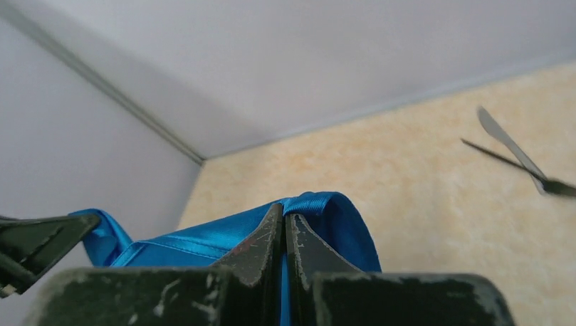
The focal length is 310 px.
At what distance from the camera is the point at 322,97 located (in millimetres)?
807

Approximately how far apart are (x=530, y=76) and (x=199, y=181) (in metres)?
0.953

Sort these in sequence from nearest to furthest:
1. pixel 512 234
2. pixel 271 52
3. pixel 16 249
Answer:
pixel 16 249, pixel 512 234, pixel 271 52

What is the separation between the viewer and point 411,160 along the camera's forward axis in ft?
2.098

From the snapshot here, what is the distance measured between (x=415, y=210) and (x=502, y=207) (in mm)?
138

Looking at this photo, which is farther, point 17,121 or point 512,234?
point 17,121

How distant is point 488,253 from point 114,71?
3.289 feet

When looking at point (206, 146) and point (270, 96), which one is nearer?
point (270, 96)

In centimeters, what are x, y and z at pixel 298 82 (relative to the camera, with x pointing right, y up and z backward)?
(2.8, 20.5, -78.5)

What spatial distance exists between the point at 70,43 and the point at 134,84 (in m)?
0.179

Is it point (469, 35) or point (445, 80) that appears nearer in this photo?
point (469, 35)

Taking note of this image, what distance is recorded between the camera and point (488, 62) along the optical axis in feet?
2.073

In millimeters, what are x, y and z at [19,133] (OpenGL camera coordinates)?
(-648, 71, -747)

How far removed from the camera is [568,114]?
513 mm

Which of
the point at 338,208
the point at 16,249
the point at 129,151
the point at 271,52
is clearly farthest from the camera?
the point at 129,151

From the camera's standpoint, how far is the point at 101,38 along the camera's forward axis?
2.638 feet

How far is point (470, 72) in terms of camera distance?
2.163 ft

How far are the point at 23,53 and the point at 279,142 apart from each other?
69.4cm

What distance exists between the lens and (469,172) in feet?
1.814

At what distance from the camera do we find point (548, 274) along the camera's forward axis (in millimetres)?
409

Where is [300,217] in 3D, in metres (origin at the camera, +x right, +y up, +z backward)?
(0.005, -0.021, -0.118)

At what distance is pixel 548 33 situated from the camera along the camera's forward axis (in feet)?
1.842

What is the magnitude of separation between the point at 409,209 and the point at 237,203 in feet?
1.593
